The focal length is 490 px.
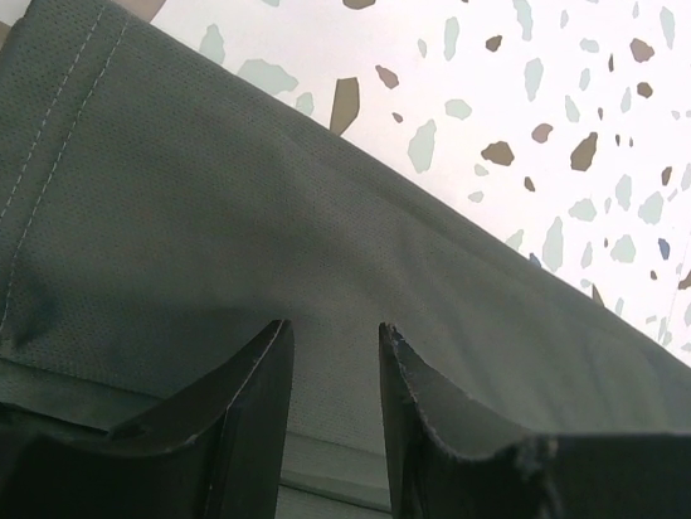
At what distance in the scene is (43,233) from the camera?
141mm

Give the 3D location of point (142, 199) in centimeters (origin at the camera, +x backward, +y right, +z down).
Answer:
(-15.2, -6.2, -1.8)

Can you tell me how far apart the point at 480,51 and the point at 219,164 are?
124mm

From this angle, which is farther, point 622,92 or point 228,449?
point 622,92

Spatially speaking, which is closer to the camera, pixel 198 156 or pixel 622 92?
pixel 198 156

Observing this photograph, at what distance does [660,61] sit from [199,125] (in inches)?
10.04

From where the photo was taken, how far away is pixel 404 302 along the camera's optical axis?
0.679 feet

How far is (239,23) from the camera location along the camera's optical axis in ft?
0.528

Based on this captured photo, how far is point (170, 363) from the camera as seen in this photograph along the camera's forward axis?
0.162 m

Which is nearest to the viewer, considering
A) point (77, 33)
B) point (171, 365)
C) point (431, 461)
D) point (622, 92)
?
point (431, 461)

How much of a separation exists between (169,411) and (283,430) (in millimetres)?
52

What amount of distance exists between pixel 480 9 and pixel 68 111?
0.163 m

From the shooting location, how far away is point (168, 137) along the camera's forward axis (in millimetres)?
151

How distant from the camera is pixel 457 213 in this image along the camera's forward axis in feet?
0.676

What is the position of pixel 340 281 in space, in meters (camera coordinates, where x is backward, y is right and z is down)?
(-0.189, -0.002, 0.008)

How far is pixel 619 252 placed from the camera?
0.263 m

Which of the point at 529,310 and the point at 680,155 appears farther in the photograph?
the point at 680,155

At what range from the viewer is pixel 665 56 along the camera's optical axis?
0.264 meters

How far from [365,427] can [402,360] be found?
10.7cm

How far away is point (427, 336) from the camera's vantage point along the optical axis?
216 millimetres

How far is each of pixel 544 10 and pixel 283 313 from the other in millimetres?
181

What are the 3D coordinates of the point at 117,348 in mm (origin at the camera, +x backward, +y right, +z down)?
(-154, -71, 28)

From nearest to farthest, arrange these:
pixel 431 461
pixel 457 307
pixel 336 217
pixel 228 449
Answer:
pixel 431 461, pixel 228 449, pixel 336 217, pixel 457 307
